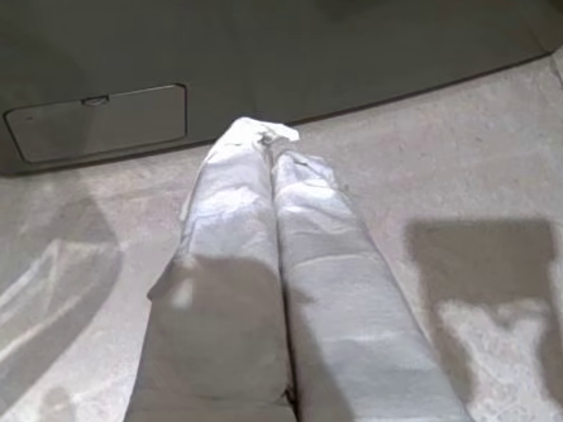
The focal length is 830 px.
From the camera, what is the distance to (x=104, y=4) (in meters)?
0.579

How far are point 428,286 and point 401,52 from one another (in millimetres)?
226

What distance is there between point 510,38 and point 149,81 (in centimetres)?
36.3

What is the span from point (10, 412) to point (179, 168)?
289 mm

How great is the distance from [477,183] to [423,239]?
8.6 cm

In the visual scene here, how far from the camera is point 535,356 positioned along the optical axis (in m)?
0.801

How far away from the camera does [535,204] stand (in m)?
0.861

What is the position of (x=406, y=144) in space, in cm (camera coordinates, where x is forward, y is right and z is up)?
(87.2, 12.8, 6.9)

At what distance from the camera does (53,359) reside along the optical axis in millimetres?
752

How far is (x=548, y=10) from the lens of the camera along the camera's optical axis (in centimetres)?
79.9

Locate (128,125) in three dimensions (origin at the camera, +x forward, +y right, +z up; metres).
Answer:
(0.754, -0.142, 0.079)

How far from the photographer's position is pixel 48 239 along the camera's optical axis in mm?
794

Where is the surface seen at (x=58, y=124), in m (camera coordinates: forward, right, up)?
(0.721, -0.199, 0.078)

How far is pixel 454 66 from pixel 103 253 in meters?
0.396

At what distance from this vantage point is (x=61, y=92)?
2.205ft

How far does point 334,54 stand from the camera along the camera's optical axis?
74.1cm

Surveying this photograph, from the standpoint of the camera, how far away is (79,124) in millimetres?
730
